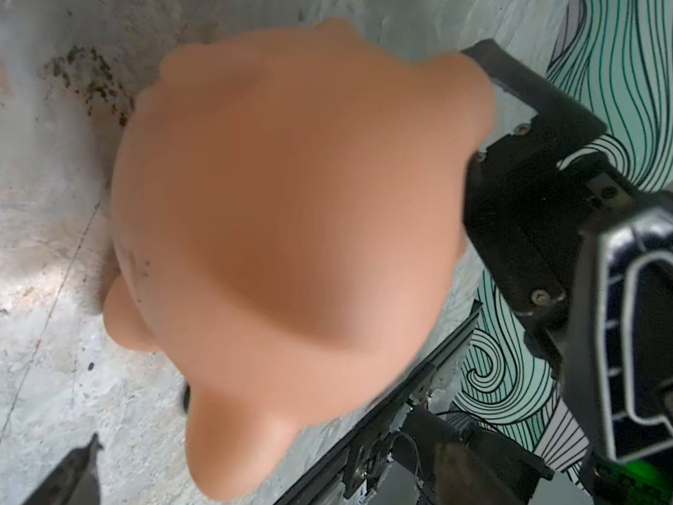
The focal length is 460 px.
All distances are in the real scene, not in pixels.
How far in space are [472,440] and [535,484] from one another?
62 mm

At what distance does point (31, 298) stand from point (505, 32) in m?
0.445

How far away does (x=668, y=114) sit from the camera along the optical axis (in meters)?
0.639

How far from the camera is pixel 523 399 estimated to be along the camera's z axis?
0.803 meters

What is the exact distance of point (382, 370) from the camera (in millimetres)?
117

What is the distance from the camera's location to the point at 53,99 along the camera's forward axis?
119 mm

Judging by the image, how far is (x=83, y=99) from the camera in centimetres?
12.6

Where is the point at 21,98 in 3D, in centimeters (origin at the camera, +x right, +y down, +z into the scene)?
(-8.6, -3.9, 11.2)

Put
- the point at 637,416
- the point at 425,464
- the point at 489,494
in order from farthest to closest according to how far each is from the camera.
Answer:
the point at 425,464 → the point at 637,416 → the point at 489,494

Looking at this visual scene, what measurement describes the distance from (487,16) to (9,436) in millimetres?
413

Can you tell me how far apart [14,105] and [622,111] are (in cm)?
72.9

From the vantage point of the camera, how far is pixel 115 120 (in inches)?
5.43

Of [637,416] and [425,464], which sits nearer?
[637,416]

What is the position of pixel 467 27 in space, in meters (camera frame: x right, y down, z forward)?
(0.099, -0.164, 0.362)

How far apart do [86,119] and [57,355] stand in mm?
78

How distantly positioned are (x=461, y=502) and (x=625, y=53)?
71.1 centimetres

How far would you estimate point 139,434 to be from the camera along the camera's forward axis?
204mm

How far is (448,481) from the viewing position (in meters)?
0.098

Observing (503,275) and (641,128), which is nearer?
(503,275)

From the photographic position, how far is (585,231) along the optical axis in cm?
12.1

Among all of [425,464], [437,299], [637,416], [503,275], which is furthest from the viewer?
[425,464]

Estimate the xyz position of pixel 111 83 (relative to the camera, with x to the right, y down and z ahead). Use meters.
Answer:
(-0.071, -0.050, 0.132)

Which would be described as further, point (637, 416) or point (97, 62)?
point (637, 416)
